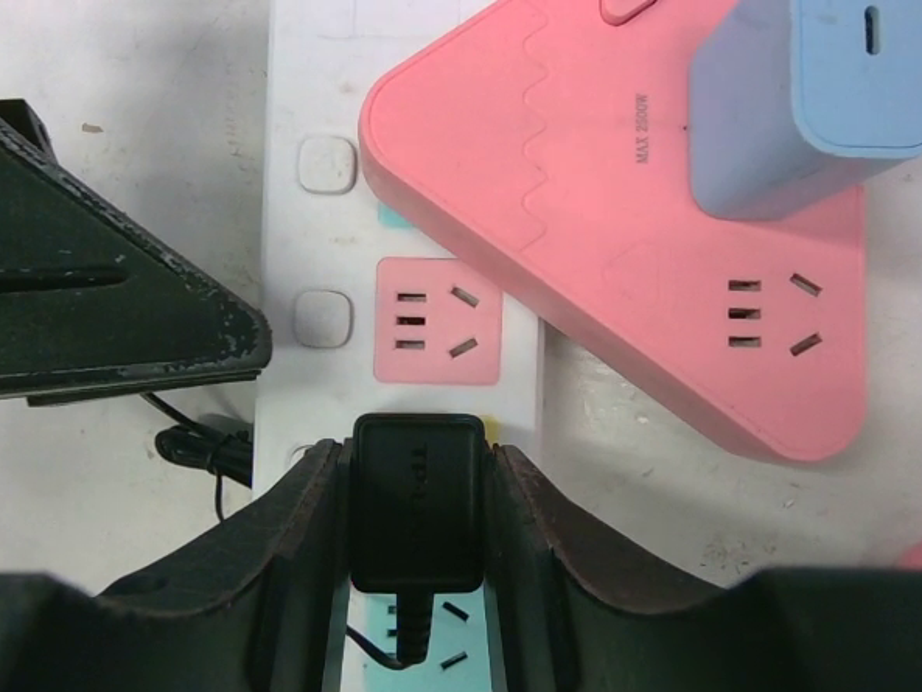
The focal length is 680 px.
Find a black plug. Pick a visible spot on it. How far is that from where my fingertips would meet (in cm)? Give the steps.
Where the fingertips would meet: pixel (416, 455), depth ≈ 14.9 cm
Black plug: pixel (417, 521), depth ≈ 13.5 cm
Forward = object depth − fingertip depth = 13.5 − 14.9 = -1.4 cm
Right of the fingertips ≈ 0.0 cm
Down from the fingertips ≈ 1.2 cm
Total distance = √(forward² + right² + down²) = √((-1.4)² + 0.0² + 1.2²) = 1.8 cm
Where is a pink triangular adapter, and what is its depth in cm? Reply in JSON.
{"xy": [585, 202], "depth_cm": 15.3}
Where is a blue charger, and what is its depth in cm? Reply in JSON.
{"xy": [818, 94], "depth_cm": 11.1}
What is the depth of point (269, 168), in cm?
18.6
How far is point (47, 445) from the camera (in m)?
0.291
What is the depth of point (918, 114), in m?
0.110
